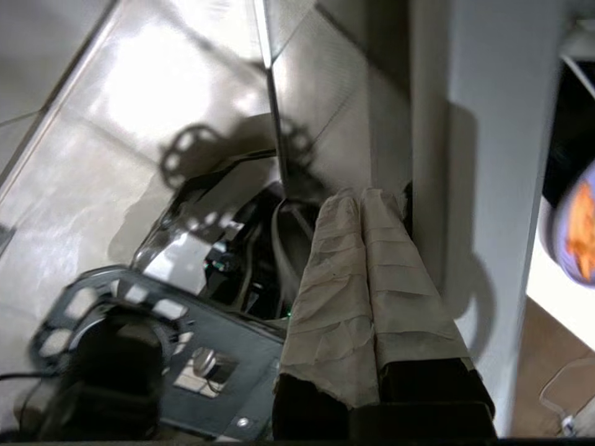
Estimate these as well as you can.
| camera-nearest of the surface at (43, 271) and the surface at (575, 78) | The surface at (575, 78). |
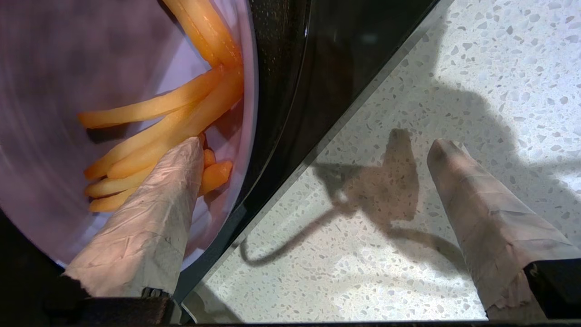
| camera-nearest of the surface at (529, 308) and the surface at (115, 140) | The surface at (529, 308). |
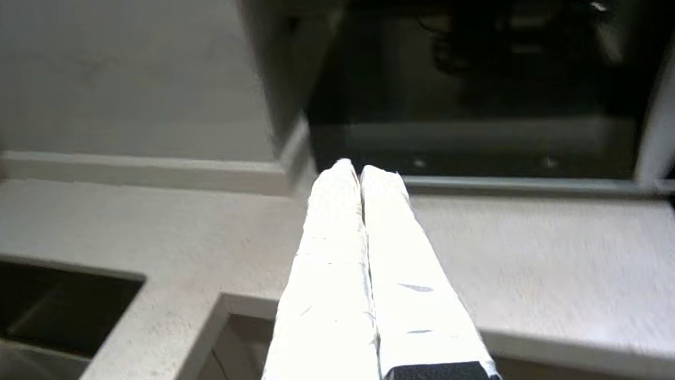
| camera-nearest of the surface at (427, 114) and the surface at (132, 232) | The surface at (427, 114). |
